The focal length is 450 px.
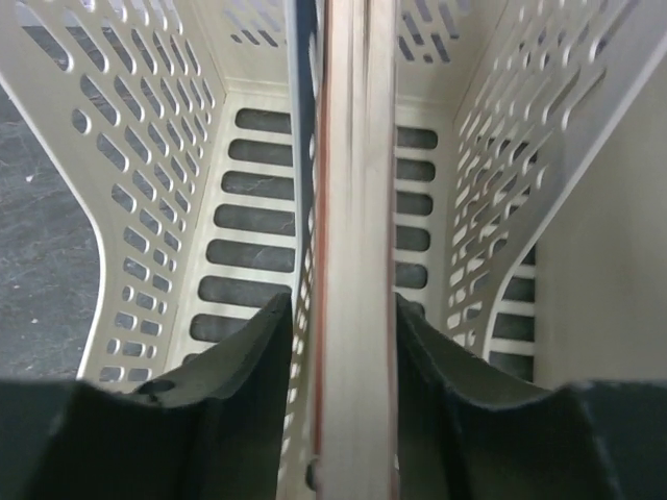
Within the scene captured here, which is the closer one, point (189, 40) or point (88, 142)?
point (88, 142)

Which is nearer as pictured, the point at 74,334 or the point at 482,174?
the point at 482,174

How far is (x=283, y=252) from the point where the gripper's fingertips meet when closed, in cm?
13.6

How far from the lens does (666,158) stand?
17.6cm

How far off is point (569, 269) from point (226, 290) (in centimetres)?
19.5

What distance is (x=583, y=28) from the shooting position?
0.14 metres

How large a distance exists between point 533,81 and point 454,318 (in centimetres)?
12.2

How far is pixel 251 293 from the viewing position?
274 millimetres

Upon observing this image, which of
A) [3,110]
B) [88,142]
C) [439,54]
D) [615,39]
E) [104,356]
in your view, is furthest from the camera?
[3,110]

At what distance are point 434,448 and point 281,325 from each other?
56 mm

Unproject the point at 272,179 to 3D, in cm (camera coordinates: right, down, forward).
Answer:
(-4.0, -4.6, 29.5)

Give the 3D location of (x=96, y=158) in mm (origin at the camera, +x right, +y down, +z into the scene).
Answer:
(-88, -34, 169)

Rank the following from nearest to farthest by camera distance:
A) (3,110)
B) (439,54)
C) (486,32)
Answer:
1. (486,32)
2. (439,54)
3. (3,110)

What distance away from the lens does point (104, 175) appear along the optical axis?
6.89 inches

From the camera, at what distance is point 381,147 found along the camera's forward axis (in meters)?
0.09

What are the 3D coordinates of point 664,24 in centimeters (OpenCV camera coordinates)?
(7.0, -4.8, 9.3)

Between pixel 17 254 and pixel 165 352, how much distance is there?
12.2 centimetres

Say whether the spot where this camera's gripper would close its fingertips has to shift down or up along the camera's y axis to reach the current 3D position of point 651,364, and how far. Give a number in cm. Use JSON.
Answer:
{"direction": "down", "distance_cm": 2.7}

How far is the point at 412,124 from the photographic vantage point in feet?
0.98

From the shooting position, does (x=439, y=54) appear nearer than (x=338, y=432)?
No

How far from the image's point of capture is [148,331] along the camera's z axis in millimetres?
249

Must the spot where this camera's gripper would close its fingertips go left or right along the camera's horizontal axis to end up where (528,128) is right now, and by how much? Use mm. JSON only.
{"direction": "right", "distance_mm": 75}

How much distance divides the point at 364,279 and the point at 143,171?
15.3 cm

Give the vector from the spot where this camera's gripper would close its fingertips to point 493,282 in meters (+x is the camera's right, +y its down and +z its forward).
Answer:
(0.064, -0.004, 0.034)

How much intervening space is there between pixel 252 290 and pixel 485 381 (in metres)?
0.21

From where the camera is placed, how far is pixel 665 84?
7.20 inches

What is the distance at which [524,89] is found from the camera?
7.25 inches
